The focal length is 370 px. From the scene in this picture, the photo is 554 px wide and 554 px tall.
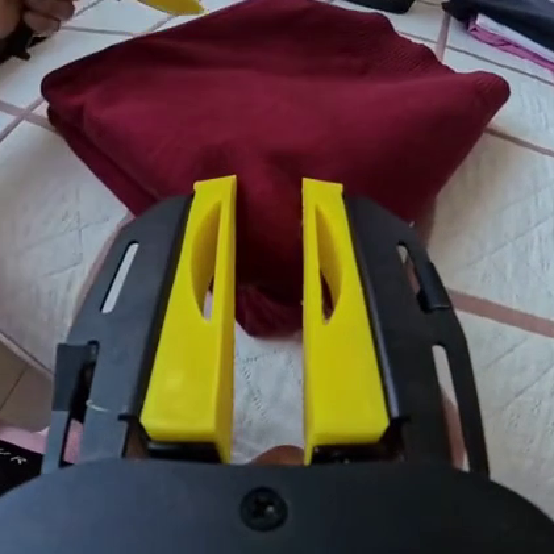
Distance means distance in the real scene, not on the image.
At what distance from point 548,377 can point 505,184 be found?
0.17 metres

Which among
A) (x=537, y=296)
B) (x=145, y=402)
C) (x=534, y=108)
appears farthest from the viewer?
(x=534, y=108)

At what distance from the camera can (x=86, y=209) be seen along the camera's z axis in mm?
256

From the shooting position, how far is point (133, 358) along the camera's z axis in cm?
7.2

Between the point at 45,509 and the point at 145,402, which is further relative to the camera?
the point at 145,402

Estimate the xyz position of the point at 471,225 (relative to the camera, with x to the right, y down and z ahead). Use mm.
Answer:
(148, -36, 255)

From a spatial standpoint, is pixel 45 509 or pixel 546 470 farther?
pixel 546 470

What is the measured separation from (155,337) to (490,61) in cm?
56.9

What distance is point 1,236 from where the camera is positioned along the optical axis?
0.25 m

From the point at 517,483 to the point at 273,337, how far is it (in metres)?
0.18

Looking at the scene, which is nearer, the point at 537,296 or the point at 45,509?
the point at 45,509

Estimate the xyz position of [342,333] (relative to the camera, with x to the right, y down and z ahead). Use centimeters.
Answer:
(1.4, 1.2, 7.8)

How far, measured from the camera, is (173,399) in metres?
0.07

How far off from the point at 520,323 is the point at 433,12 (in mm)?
572

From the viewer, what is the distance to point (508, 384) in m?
0.20

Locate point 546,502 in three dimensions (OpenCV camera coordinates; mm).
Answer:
(178, 156, 182)

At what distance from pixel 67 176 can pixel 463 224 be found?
320 mm

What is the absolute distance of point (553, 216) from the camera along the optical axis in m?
0.26

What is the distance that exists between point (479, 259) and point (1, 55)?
0.62 meters

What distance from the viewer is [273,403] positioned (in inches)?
8.30

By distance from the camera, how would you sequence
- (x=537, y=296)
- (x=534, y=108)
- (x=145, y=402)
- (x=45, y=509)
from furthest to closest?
(x=534, y=108) > (x=537, y=296) > (x=145, y=402) > (x=45, y=509)

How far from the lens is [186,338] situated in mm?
75

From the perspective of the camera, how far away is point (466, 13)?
42.6 cm
